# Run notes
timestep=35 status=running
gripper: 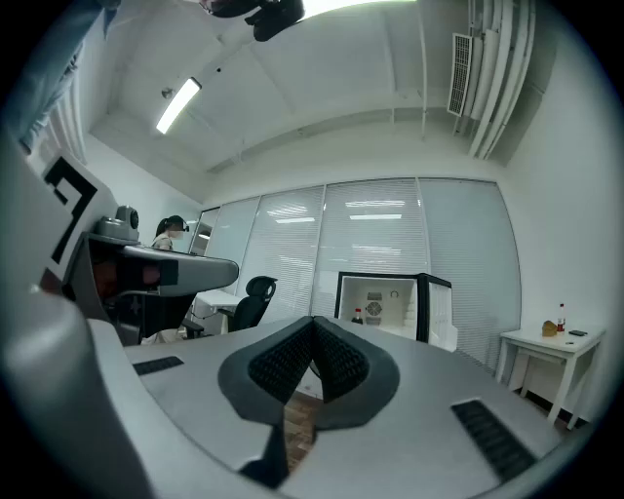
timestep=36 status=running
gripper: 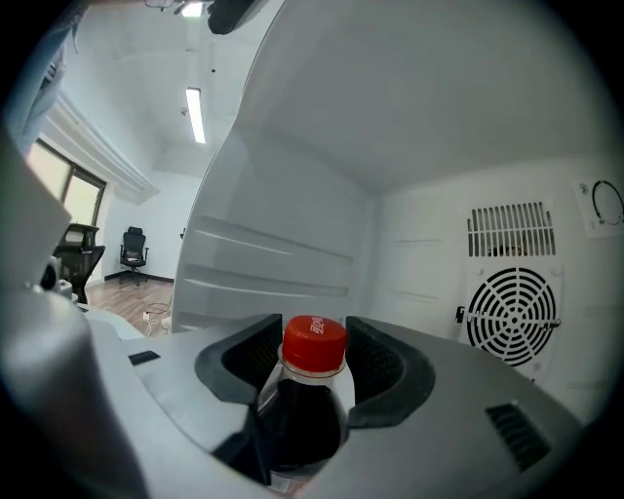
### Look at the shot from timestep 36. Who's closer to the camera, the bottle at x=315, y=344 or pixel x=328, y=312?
The bottle at x=315, y=344

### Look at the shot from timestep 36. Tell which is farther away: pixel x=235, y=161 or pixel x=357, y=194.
Pixel x=357, y=194

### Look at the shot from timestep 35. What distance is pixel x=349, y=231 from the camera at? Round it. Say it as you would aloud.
Five feet

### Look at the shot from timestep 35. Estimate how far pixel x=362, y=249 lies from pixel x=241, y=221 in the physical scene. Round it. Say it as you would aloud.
Six feet

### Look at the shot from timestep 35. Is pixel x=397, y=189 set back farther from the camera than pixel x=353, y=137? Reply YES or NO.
NO

